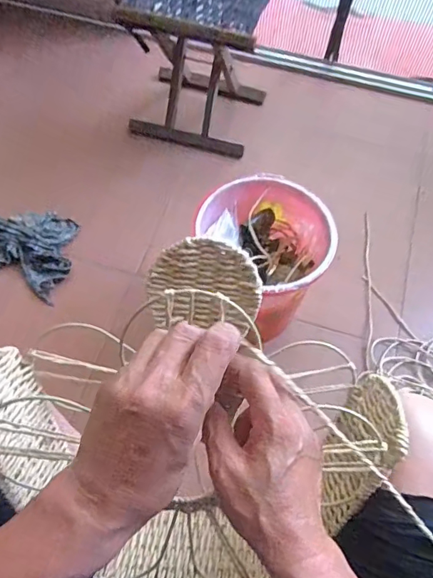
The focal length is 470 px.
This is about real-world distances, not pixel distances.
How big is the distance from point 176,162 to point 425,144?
2.356ft

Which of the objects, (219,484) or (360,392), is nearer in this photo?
(219,484)

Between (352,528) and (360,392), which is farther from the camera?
(360,392)

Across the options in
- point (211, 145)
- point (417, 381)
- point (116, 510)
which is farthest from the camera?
point (211, 145)

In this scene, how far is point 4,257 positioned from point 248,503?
90.4 centimetres

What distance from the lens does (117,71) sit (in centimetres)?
152.6

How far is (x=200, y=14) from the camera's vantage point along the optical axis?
105.7cm

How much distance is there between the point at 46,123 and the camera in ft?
5.084

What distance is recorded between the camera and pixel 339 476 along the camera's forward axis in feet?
1.537

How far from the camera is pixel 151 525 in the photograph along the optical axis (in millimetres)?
530

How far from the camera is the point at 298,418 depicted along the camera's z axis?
343 mm

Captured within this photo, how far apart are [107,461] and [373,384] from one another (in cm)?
30.2

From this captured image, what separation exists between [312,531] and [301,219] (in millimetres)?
649

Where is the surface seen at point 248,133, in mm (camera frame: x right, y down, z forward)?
(83, -396, 1241)

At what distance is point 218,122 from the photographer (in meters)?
1.254

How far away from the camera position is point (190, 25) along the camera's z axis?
40.90 inches

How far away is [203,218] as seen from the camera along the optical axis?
836 millimetres

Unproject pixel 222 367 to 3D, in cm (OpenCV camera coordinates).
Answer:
(0.4, 5.0, 29.2)

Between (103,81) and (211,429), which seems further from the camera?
(103,81)

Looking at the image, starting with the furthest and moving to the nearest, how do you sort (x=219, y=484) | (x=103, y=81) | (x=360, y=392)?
(x=103, y=81), (x=360, y=392), (x=219, y=484)

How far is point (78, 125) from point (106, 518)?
1.485m

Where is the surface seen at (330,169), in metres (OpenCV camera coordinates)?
(0.285, -0.295, 1.195)

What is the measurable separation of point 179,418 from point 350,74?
1.401 m
